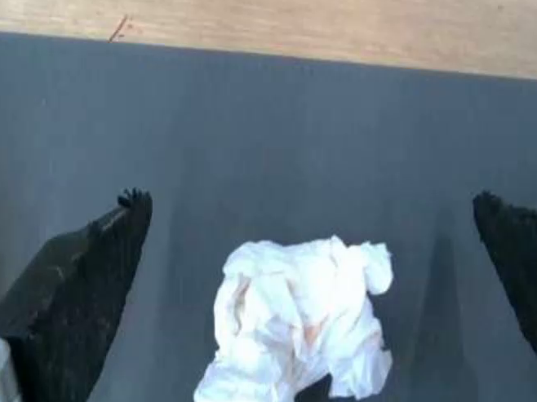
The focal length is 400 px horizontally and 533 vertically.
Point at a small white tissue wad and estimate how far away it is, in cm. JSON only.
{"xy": [298, 336], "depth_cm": 9.8}
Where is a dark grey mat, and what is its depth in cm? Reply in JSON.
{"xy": [298, 125], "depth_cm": 14.4}
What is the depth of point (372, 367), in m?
0.100
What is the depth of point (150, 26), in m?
0.159
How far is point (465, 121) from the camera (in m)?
0.147
